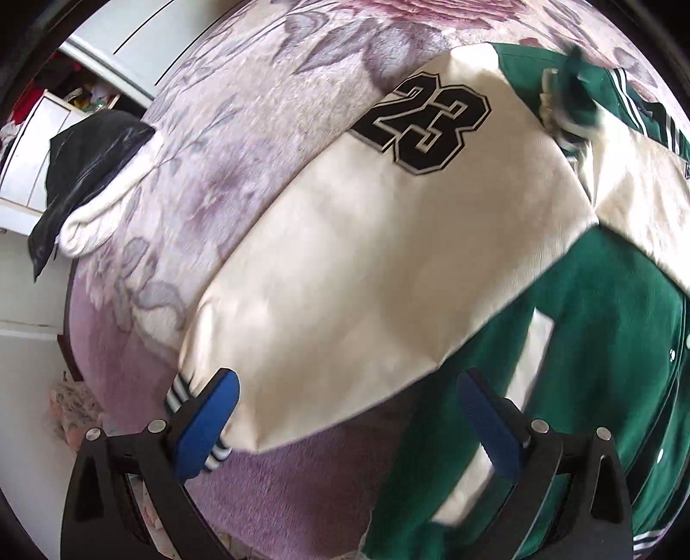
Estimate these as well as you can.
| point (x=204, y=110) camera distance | 29.5 cm |
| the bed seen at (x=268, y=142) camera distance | 23.4 cm |
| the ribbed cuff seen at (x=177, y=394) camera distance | 21.1 cm |
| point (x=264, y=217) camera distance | 21.7 cm |
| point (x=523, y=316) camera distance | 15.5 cm |
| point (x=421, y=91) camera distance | 19.8 cm |
